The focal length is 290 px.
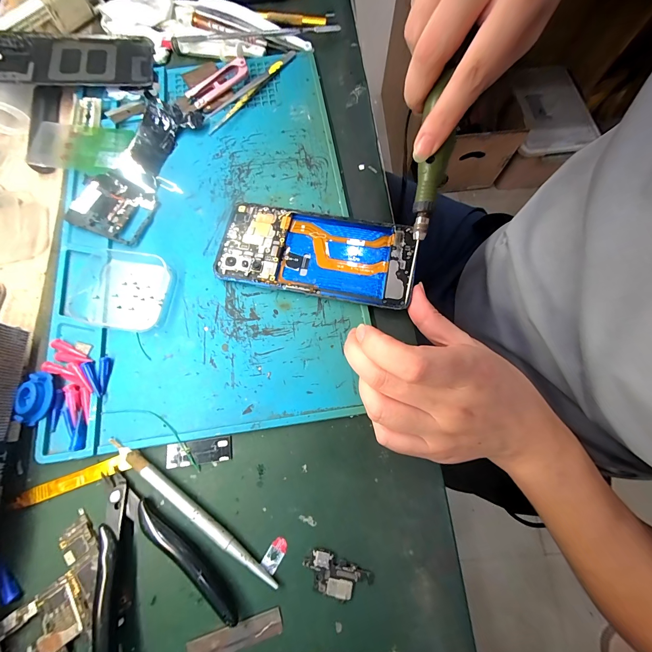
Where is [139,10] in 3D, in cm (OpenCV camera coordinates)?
(-20.5, -34.7, 32.3)

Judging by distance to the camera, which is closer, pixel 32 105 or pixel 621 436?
pixel 621 436

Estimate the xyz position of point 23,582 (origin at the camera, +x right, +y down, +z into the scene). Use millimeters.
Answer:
(-191, 162, 185)

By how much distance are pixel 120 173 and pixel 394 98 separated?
1.213 metres

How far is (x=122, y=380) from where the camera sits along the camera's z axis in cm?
22.1

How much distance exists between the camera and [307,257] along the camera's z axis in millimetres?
244

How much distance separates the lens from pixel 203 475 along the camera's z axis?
8.00 inches

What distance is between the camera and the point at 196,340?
22.9 cm

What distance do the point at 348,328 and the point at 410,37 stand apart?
0.190 meters

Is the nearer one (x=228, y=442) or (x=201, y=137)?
(x=228, y=442)

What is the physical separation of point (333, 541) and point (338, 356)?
4.77 inches

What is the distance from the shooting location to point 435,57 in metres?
0.167

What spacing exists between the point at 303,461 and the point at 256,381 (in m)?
0.066

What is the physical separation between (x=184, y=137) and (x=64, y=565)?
34.9 centimetres

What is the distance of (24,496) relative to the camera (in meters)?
0.197

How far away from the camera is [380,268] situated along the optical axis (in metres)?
0.238

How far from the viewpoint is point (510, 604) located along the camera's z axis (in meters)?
0.840

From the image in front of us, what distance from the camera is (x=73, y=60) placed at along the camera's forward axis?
0.295 meters

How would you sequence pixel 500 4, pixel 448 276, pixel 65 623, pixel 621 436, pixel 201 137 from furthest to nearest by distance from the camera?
pixel 448 276, pixel 201 137, pixel 621 436, pixel 65 623, pixel 500 4

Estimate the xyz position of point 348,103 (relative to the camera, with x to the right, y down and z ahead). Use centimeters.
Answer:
(2.3, -22.5, 29.6)

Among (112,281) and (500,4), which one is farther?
(112,281)

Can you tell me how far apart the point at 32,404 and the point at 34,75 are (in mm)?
319

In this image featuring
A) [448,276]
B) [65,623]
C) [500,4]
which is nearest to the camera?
[500,4]
